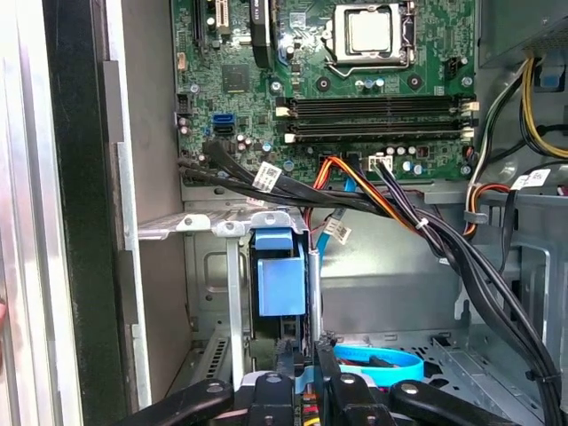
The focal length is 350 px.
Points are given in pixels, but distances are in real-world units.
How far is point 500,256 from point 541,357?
69 mm

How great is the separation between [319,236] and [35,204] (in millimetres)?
183

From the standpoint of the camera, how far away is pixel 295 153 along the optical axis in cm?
29.1

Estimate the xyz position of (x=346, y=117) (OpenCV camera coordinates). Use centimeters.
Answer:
(5.0, -8.0, 28.3)

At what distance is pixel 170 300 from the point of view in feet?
0.863

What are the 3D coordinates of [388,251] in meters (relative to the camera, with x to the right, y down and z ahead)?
(0.095, 0.032, 0.321)

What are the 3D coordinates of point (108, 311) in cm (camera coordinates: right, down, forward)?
(-7.2, 3.9, 14.2)

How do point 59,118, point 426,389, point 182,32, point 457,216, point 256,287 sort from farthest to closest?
point 457,216, point 182,32, point 256,287, point 59,118, point 426,389

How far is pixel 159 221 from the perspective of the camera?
0.213 meters

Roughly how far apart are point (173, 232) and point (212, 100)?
0.534 ft

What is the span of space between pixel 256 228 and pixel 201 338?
0.199m

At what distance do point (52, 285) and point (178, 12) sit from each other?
238mm

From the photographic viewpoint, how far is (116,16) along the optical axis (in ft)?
0.451

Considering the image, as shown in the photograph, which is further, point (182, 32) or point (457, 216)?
point (457, 216)

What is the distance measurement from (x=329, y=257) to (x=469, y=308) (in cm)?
11.9

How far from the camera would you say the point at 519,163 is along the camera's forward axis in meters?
0.305

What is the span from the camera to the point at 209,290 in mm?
317

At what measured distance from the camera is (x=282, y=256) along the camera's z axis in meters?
0.162

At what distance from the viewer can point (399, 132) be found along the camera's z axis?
0.278 meters

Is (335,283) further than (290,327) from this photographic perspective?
Yes

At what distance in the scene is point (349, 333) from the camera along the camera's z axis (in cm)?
32.8

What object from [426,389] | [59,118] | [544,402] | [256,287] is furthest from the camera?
[544,402]

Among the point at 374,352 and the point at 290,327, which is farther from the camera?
the point at 374,352
